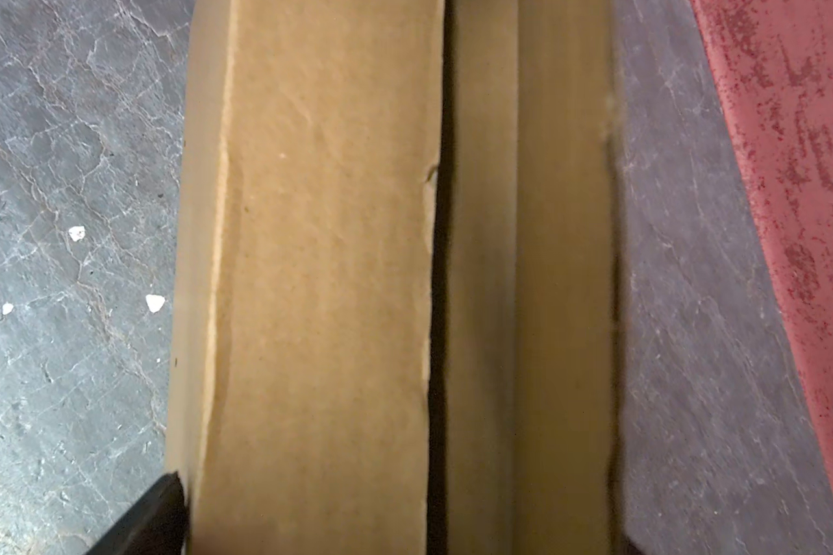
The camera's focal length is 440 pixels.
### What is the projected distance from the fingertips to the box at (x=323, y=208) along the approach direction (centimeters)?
1.6 centimeters forward.

